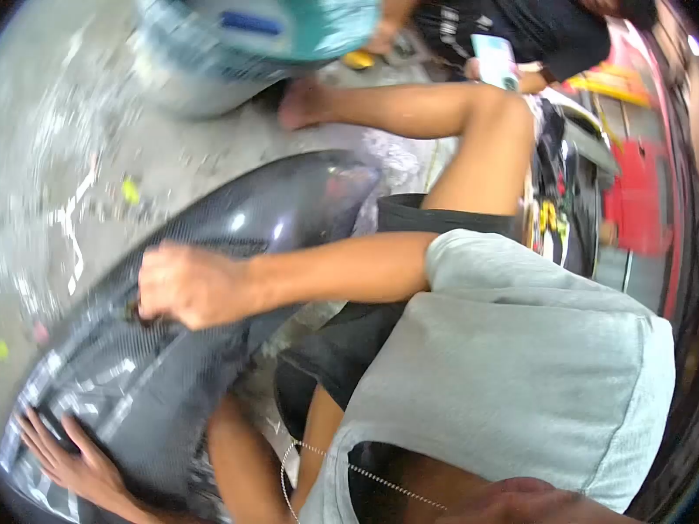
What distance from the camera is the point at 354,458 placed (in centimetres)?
18.7

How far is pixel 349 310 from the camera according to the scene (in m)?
0.46

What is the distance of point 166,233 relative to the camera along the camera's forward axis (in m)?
0.27

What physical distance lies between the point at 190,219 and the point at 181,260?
0.11 meters

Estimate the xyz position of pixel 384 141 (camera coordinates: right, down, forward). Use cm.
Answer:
(10.6, -36.5, 75.3)

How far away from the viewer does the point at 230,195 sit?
33.4 centimetres

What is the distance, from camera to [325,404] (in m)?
0.34

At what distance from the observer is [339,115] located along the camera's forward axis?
47.6 centimetres

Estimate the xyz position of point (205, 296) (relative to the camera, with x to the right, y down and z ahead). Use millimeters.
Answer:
(-129, 31, 215)

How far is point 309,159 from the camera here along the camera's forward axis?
464 mm

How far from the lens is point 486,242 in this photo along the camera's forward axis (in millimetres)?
245

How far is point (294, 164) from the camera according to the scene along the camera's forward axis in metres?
0.44

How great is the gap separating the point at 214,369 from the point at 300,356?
0.15 m

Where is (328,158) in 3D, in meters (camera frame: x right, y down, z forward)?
(-0.041, -0.205, 0.503)
